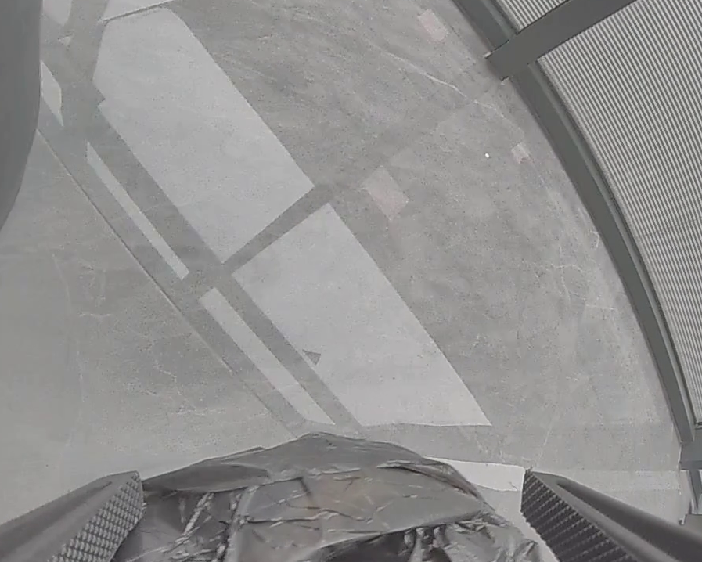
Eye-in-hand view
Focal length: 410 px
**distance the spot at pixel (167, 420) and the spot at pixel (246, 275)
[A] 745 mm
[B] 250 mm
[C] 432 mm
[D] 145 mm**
[D]

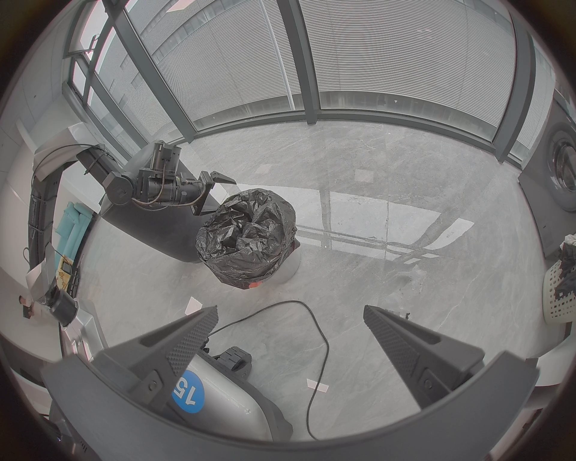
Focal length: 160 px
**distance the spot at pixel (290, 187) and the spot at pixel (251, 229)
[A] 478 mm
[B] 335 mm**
[A]

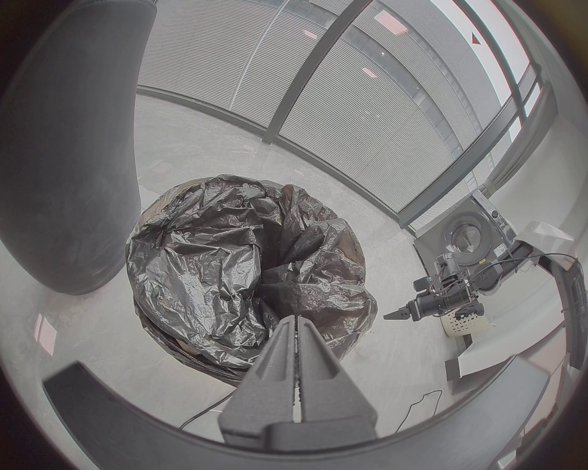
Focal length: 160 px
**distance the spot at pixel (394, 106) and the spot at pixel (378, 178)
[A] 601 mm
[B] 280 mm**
[A]

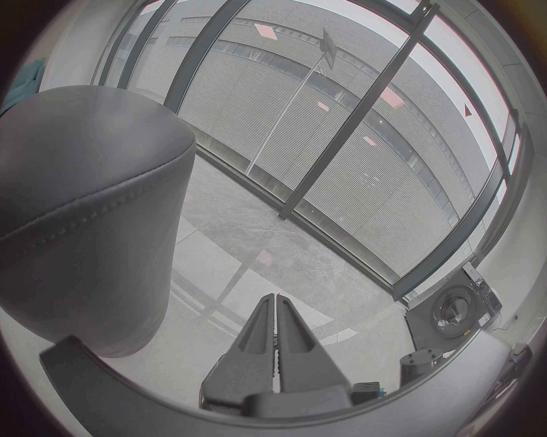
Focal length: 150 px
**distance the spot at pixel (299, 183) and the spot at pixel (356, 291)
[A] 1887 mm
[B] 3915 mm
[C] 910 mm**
[C]

